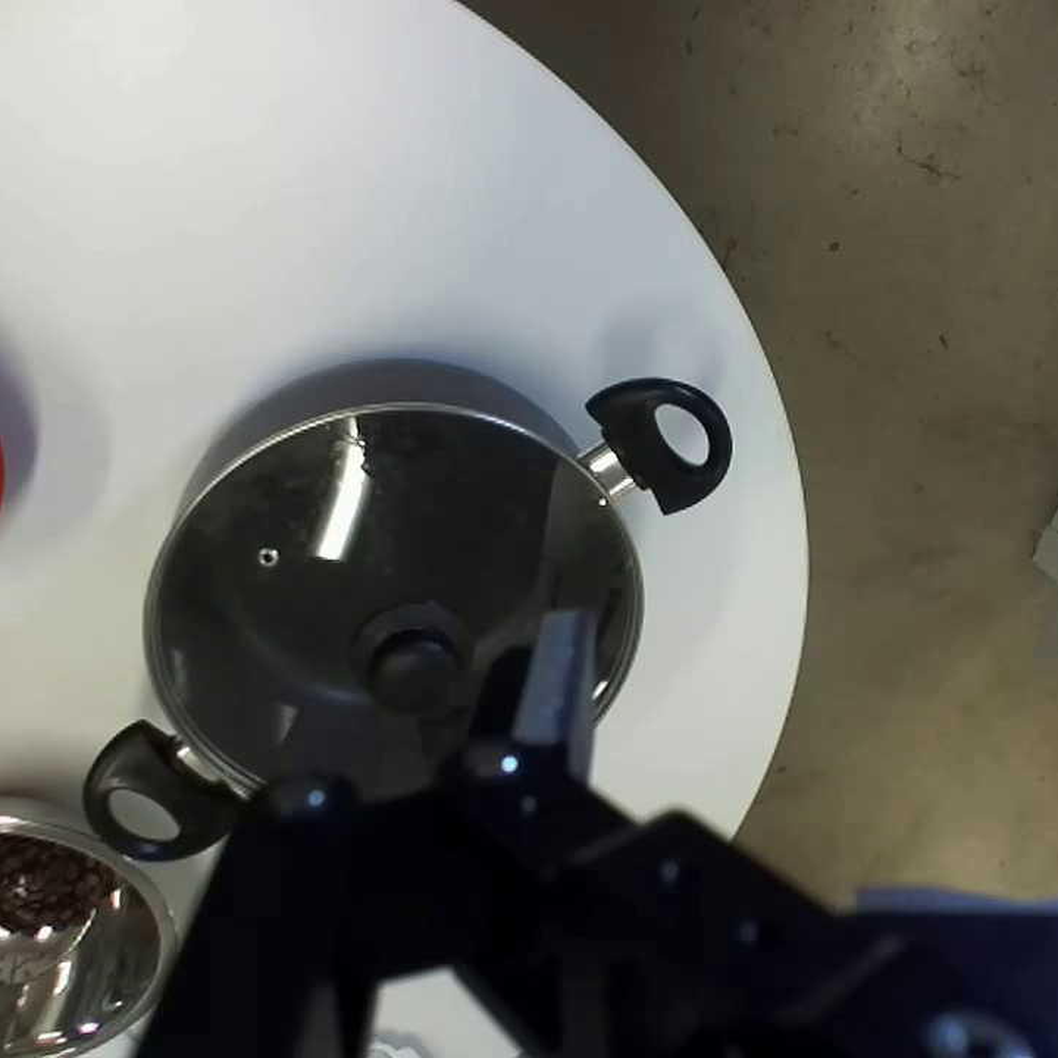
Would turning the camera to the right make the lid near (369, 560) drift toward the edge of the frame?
yes
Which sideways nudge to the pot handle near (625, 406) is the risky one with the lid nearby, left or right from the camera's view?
left
